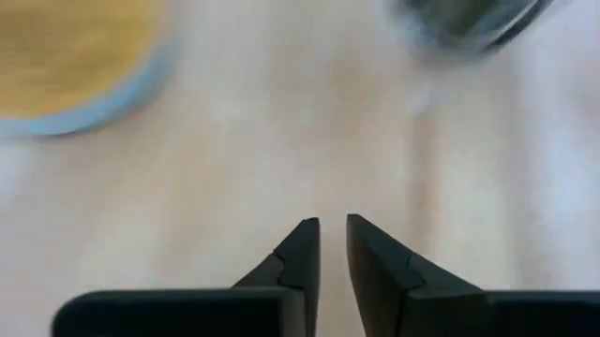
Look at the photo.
The distance between the lens and pixel (559, 48) is 184mm.
The distance between the lens and pixel (213, 70) is 156mm.
The distance between the lens and pixel (226, 129) is 142mm.
The distance between the lens and pixel (191, 276) is 116mm.
The distance between the lens and pixel (175, 189) is 129mm.
The distance between the lens and pixel (475, 256) is 128mm.
In the real scene, pixel (450, 73) and pixel (175, 189) are separated by 154mm, point to point.
The estimated depth of pixel (450, 73) from the camera is 166mm.
